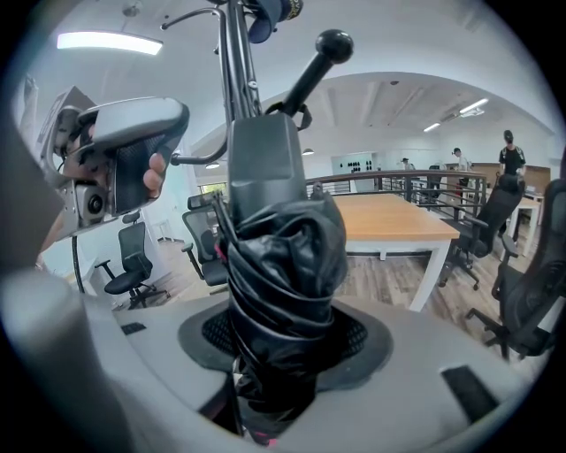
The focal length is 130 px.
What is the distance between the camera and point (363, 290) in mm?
1037

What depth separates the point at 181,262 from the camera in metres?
2.27

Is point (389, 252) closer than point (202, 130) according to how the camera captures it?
Yes

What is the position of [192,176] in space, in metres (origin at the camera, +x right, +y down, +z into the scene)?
(-1.984, -1.034, 2.459)

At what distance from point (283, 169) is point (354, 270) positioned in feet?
5.12

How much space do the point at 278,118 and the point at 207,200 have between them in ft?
5.55

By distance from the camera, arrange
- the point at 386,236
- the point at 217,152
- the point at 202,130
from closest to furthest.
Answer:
the point at 217,152
the point at 386,236
the point at 202,130

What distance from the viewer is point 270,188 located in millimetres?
74

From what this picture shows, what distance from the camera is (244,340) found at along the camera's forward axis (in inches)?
2.50

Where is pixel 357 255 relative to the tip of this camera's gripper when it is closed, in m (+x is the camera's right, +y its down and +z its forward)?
(0.944, 0.342, 1.444)

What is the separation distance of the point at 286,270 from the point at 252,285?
1.8 centimetres

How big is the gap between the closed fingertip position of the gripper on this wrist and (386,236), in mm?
526

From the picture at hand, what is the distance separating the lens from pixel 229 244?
65 mm

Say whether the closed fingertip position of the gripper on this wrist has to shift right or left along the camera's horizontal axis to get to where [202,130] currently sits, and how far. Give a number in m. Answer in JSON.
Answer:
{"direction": "left", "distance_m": 1.547}

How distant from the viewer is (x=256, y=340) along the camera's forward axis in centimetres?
6.0

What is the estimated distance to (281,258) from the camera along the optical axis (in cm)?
6.0

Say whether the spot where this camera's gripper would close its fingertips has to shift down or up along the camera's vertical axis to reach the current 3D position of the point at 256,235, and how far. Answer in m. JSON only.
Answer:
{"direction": "up", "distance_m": 0.047}

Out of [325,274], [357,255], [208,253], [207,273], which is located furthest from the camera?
[357,255]

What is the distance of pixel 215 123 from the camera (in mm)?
1849

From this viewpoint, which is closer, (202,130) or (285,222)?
(285,222)

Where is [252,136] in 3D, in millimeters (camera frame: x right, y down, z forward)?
(-20, -56, 75)

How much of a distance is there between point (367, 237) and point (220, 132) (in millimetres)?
2802

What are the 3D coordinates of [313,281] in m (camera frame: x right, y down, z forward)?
(0.014, 0.027, 0.059)

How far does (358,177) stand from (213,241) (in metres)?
1.77

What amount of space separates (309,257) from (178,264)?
10.167 feet

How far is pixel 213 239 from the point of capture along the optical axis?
140.0 centimetres
